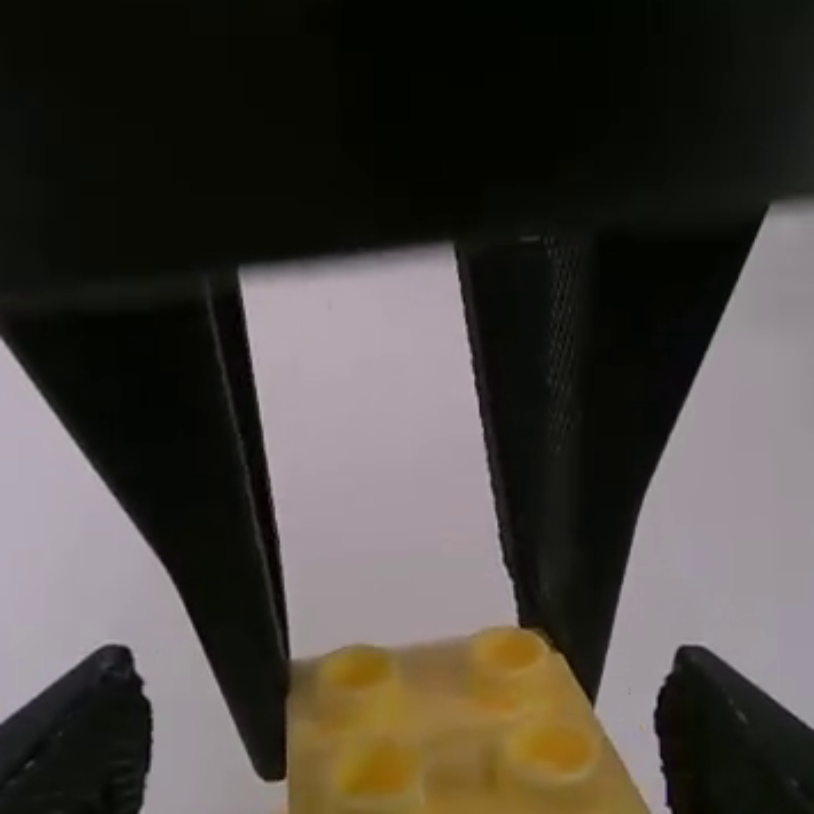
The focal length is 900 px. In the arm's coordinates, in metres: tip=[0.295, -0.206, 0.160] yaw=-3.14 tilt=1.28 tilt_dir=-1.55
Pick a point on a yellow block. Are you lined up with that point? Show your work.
Yellow block: at (457, 778)
Spot straight below the gripper: (397, 697)
Error right in the image ~ 0.006 m
Error up in the image ~ -0.012 m
Image right, in the arm's axes = (cos(yaw), sin(yaw)) = (cos(-3.14), sin(-3.14)) = (-1.000, -0.002)
Image up, in the arm's axes = (-sin(yaw), cos(yaw)) = (0.002, -1.000)
Move = error right * image right + error up * image up = 0.006 * (-1.000, -0.002) + (-0.012) * (0.002, -1.000) = (-0.006, 0.012) m
Target = tip + move = (0.295, -0.206) + (-0.006, 0.012) = (0.289, -0.194) m
Length of the move = sqrt((-0.006)**2 + 0.012**2) = 0.013 m
Lined up (within 0.02 m)? 0.013 < 0.02, so yes
